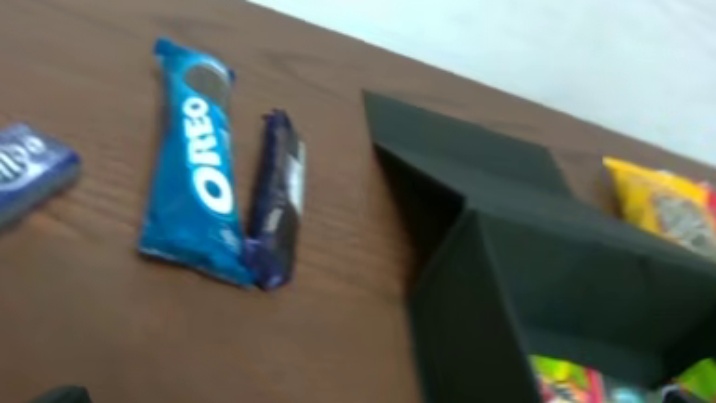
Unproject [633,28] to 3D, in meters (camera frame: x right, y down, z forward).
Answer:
(0.312, -0.196, 0.678)

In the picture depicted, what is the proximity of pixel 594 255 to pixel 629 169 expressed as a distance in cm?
28.7

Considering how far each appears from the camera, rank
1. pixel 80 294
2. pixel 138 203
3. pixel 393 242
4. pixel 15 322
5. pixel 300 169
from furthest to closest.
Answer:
pixel 393 242, pixel 300 169, pixel 138 203, pixel 80 294, pixel 15 322

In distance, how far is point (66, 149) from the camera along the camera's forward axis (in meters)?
0.31

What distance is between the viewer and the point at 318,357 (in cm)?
30.1

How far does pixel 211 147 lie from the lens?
326mm

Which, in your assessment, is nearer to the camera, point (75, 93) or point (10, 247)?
point (10, 247)

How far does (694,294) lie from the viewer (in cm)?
36.8

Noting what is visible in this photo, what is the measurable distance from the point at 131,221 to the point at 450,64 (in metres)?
0.45

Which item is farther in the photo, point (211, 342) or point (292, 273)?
point (292, 273)

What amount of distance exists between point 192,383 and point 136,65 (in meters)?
0.25

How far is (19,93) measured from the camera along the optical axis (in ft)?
1.18

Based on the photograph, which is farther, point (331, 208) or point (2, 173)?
point (331, 208)

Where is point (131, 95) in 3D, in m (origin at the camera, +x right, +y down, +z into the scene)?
(-0.149, -0.070, 0.399)

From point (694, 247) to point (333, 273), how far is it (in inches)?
13.11

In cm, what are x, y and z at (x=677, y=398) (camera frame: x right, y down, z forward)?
(4.7, 2.9, 8.8)

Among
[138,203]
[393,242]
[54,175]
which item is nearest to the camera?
[54,175]

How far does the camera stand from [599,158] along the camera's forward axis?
0.64 meters

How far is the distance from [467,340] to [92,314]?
0.562 ft

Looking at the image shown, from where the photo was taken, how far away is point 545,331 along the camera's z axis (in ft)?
1.25

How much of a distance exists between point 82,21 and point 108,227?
0.21m

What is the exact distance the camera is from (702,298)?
1.217 feet

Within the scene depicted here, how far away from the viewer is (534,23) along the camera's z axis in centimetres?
66.0
